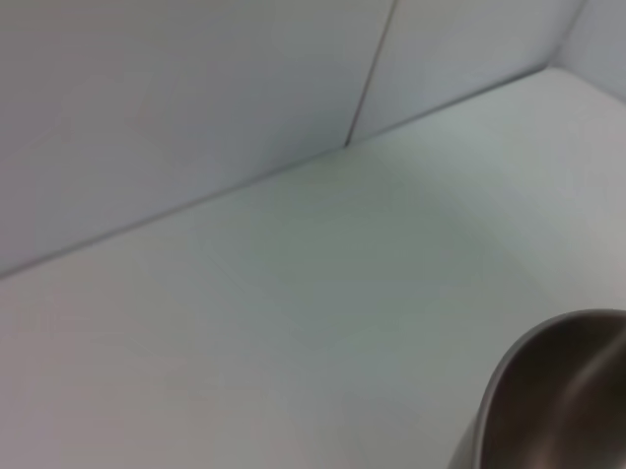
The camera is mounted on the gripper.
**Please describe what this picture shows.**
The picture shows a plain, pale surface that meets light-coloured panels with a vertical seam between them, with part of a round, hollow metallic object visible in the lower right corner.

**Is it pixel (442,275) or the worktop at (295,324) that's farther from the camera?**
Pixel (442,275).

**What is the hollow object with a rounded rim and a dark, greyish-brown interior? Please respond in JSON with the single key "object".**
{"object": "metallic container, such as a cup or bowl"}

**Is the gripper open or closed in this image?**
This cannot be determined, as no gripper fingers are clearly visible.

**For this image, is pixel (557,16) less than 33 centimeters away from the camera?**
No.

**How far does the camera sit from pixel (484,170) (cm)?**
About 53.8 centimeters.

